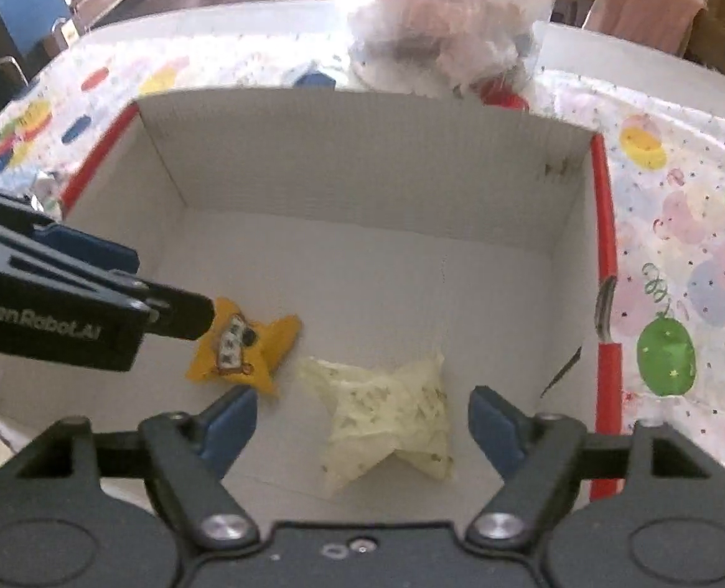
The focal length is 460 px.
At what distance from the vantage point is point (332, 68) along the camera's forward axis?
415mm

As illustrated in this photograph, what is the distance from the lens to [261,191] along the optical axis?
1.004 ft

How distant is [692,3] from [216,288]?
70.9 cm

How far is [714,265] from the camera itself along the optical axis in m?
0.269

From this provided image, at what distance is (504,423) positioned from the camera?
0.102m

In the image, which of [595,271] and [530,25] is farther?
[530,25]

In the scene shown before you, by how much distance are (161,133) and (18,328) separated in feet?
0.741

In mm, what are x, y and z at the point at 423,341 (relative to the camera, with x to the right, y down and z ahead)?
(35, 28, 267)

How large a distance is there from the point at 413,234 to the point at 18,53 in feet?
7.985

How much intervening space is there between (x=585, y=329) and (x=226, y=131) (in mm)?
228

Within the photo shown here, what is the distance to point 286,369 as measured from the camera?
0.266 m

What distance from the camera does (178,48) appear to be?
0.485 metres

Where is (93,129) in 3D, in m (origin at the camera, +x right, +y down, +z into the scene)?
(-0.294, -0.178, 0.421)

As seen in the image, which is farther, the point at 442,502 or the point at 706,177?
the point at 706,177

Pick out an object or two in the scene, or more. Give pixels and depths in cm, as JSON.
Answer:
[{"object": "pale yellow packet", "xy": [384, 422], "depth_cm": 19.8}]

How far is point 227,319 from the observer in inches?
10.39

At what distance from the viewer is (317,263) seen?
0.301 m

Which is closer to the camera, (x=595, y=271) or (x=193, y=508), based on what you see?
(x=193, y=508)
